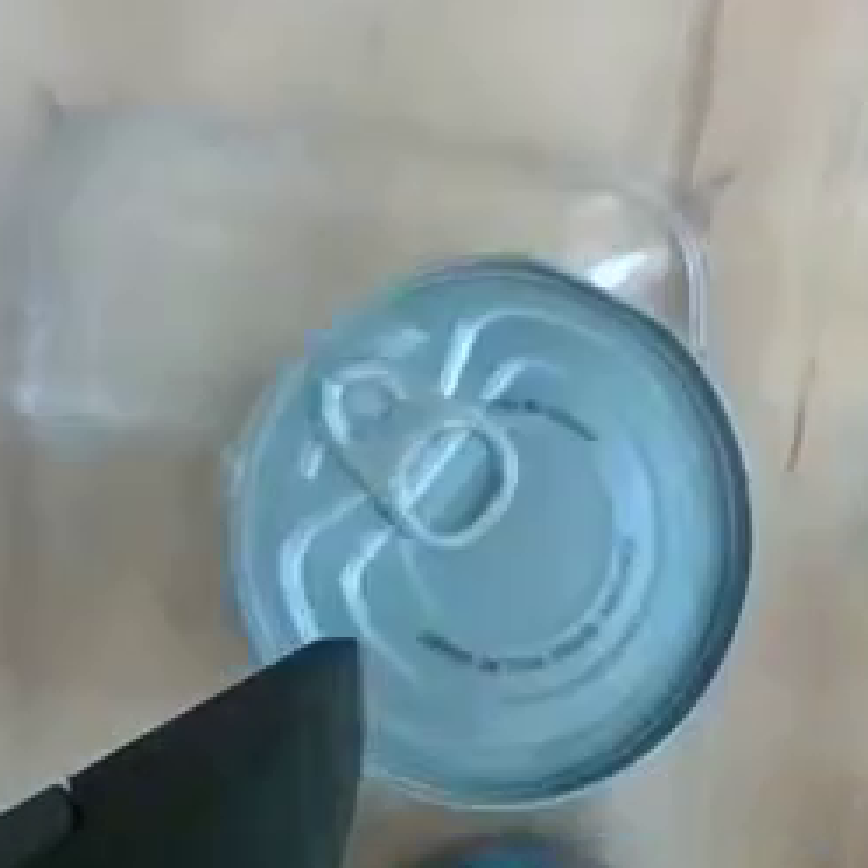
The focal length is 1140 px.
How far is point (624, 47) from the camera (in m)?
0.256
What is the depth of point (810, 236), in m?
0.276
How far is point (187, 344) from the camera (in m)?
0.220
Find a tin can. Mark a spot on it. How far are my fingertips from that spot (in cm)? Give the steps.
Where the fingertips would meet: at (719, 699), depth ~ 10.9 cm
Tin can: at (491, 498), depth ~ 17.9 cm
Ahead = object depth - fingertip depth = 17.9 - 10.9 = 7.0 cm
Right of the fingertips ~ -2.9 cm
Down from the fingertips ~ -2.0 cm
Distance = sqrt(ahead**2 + right**2 + down**2) = sqrt(7.0**2 + (-2.9)**2 + (-2.0)**2) = 7.8 cm
